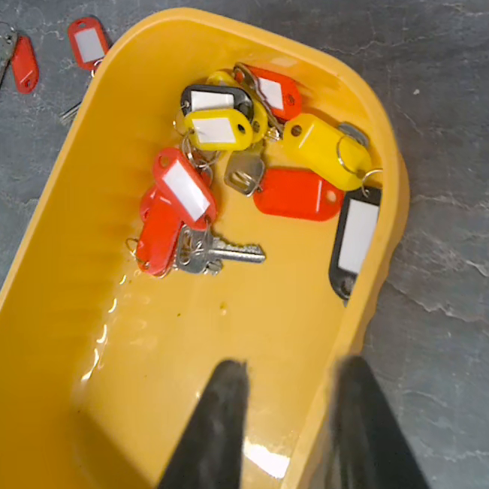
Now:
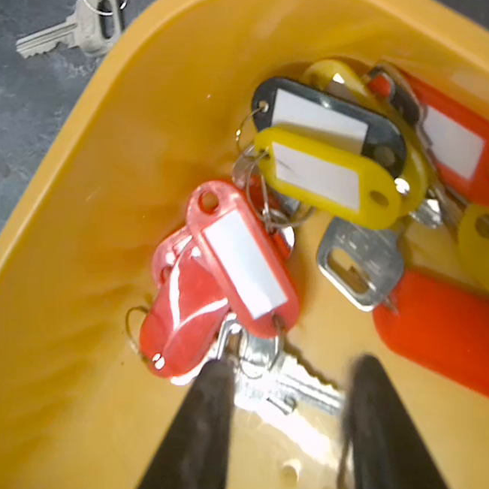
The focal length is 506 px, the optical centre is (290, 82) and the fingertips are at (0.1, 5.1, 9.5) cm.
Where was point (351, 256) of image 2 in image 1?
[241, 172]
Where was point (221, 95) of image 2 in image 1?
[164, 102]
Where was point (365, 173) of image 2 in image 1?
[231, 117]
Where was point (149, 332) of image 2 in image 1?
[141, 251]
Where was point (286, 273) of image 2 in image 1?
[208, 189]
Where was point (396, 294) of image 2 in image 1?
[262, 181]
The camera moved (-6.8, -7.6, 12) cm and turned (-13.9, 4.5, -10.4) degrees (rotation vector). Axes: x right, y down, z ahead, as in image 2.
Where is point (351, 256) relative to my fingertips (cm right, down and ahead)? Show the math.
Same point in image 1: (241, 172)
Lens distortion: small
Corrected for the turn = (241, 172) rotated by (13.9, -4.5, 10.4) degrees = (197, 35)
Shift in y = 35 - 256 = -221 px
Pixels from centre = 35 - 82 = -47 px
Depth = (focal length × move down - pixels from centre × move ahead) / shift = (506 × (-7.6) - (-47) × 12) / (-221) = (-3845.6 - (-564)) / (-221) = -3281.6 / (-221) = 14.8 cm
Right of the camera ≈ 1.8 cm
Down from the camera ≈ 4.8 cm
Offset = (right, down, depth) - fingertips = (1.8, 4.8, 14.8) - (0.1, 5.1, 9.5) = (1.7, -0.3, 5.3) cm
If I closed now, would that point be between the fingertips? no
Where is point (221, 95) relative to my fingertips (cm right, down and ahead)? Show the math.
Same point in image 1: (164, 102)
Lens distortion: small
Corrected for the turn = (164, 102) rotated by (13.9, -4.5, 10.4) degrees = (127, -51)
Shift in y = -51 - 95 = -146 px
Pixels from centre = -51 - 82 = -133 px
Depth = (focal length × move down - pixels from centre × move ahead) / shift = (506 × (-7.6) - (-133) × 12) / (-146) = (-3845.6 - (-1596)) / (-146) = -2249.6 / (-146) = 15.4 cm
Right of the camera = (x - centre x) × depth / focal length = (221 - 290) × 15.4 / 506 = -2.1 cm
Down from the camera = (y - centre y) × depth / focal length = (95 - 82) × 15.4 / 506 = 0.4 cm
Offset = (right, down, depth) - fingertips = (-2.1, 0.4, 15.4) - (0.1, 5.1, 9.5) = (-2.2, -4.7, 5.9) cm
If I closed now, would that point be between the fingertips? no
